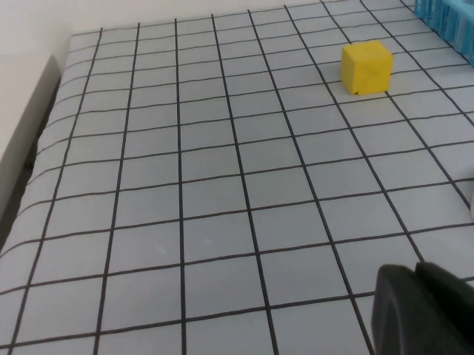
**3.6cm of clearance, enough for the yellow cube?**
No.

